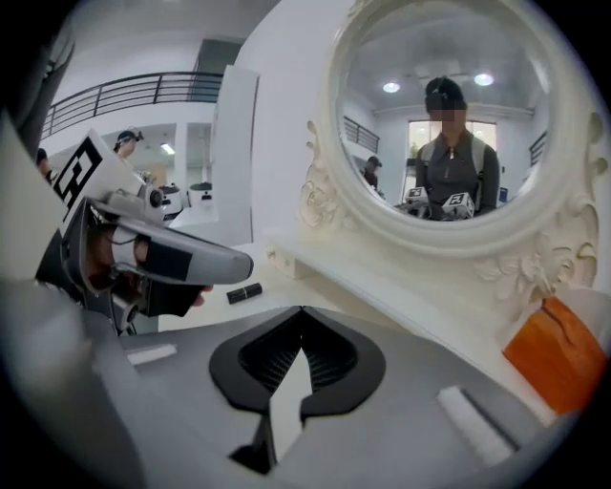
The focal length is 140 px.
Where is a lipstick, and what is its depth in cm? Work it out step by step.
Location: (245, 294)
Edges: (227, 299), (262, 287)
Span in the image = sqrt((262 - 227)**2 + (299 - 287)**2) = 37 px
Physical span ~ 7.4 cm
Distance from the camera = focal length * physical span / span in the image = 140 * 7.4 / 37 = 28.0 cm
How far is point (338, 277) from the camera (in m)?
0.222
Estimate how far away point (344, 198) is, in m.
0.307
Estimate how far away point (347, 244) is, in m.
0.337
